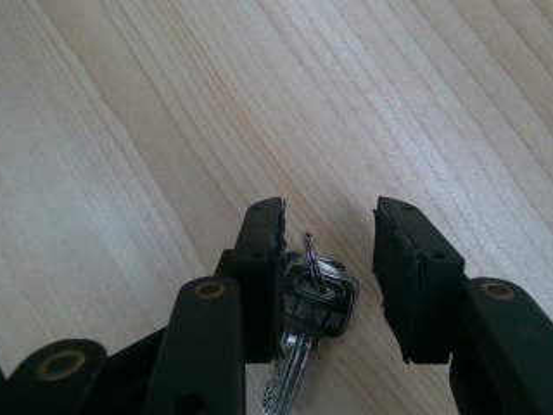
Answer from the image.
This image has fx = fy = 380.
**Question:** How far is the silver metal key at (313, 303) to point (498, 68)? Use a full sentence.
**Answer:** From the silver metal key at (313, 303) to point (498, 68) it is 9.9 cm.

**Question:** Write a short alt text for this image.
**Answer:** Open black gripper with keys between its jaws on a light wood surface.

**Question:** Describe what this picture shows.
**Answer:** A black two-fingered gripper is open over a pale wooden surface, with metal keys on a small ring lying between its fingers.

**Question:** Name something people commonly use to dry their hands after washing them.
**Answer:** People commonly use a towel to dry their hands.

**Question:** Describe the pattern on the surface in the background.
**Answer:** It has fine wood-grain lines running diagonally across it.

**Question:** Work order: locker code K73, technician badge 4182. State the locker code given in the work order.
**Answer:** The locker code is K73.

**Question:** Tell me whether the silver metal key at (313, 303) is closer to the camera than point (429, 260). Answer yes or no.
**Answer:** no

